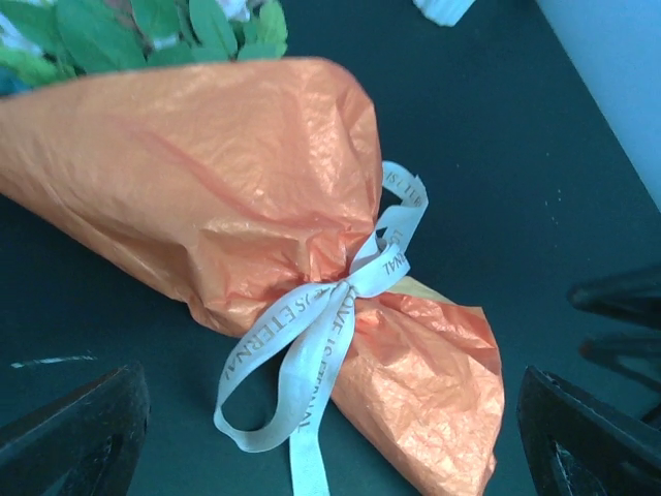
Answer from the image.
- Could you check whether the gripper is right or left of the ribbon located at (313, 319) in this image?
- right
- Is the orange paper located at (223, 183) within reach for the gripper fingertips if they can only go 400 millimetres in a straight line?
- yes
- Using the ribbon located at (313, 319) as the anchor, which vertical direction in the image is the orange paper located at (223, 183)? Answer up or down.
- up
